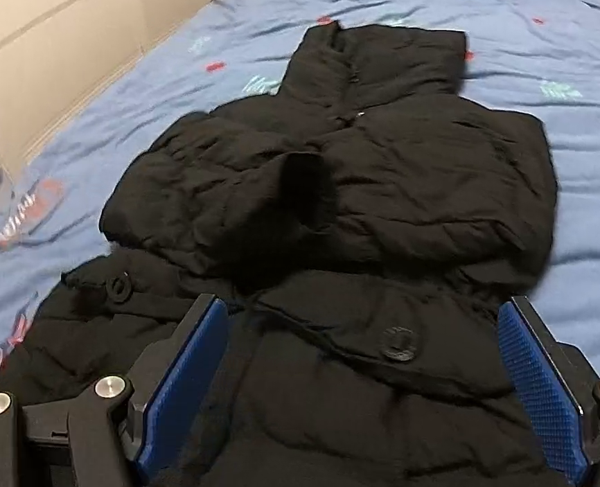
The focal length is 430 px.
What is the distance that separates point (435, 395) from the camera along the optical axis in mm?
256

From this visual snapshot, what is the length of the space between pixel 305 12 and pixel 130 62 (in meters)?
0.726

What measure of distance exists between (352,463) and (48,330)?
330mm

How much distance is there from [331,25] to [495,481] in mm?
690

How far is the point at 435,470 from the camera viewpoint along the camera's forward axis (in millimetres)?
225

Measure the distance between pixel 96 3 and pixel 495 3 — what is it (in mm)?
1220

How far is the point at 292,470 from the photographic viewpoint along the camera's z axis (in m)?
0.248

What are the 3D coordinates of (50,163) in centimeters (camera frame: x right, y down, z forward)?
(-50.3, -13.9, 73.4)

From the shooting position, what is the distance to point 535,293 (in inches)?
13.55

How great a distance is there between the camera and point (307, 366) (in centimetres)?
29.1

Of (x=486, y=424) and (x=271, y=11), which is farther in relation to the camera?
(x=271, y=11)

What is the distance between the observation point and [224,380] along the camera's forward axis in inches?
11.98

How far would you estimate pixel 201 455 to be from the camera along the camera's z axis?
27.0cm

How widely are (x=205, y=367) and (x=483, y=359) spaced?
21.0 cm

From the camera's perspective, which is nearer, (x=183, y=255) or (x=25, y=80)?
(x=183, y=255)

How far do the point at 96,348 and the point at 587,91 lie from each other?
0.751 metres

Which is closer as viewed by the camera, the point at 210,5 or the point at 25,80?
the point at 25,80

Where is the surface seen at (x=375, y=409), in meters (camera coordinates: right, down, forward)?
(0.045, 0.107, 0.257)

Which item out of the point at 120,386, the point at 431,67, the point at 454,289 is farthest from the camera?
the point at 431,67

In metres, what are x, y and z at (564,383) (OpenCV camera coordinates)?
(0.051, 0.030, 0.071)

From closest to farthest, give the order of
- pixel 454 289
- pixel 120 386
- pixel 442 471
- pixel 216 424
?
1. pixel 120 386
2. pixel 442 471
3. pixel 216 424
4. pixel 454 289

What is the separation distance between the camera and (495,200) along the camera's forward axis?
328mm

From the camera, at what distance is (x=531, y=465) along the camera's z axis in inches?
7.99
